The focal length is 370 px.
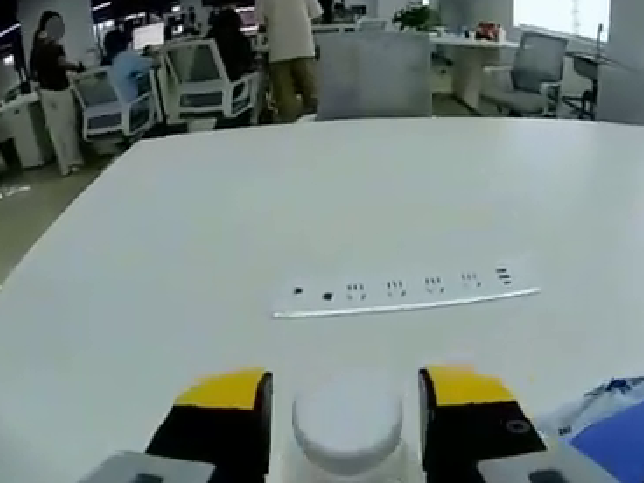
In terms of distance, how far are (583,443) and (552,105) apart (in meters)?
2.726

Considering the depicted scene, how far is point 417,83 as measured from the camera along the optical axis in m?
1.311

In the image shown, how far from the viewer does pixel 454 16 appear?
15.935 feet

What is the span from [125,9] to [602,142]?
3.616 m

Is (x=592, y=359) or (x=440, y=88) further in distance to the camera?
(x=440, y=88)

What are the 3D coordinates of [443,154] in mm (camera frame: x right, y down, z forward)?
(227, -160, 651)

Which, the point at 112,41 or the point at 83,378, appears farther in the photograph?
the point at 112,41

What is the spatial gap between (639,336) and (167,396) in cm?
46.3

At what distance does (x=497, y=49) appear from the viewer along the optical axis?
8.821ft

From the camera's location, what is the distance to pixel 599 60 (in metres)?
1.928

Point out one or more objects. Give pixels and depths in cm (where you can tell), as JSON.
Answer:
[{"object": "white table", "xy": [300, 195], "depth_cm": 56.0}, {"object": "white cap", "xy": [347, 466]}, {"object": "white power strip", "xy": [405, 291], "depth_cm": 37.7}]

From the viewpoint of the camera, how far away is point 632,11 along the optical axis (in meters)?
1.536

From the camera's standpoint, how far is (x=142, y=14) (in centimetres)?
261.3

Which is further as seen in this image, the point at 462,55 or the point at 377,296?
the point at 462,55

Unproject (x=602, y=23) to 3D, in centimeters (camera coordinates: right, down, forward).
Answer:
(223.9, -170.1, 192.2)

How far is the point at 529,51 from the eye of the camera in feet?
7.446

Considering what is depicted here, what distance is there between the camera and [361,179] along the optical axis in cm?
58.8

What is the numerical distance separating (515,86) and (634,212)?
258.4cm
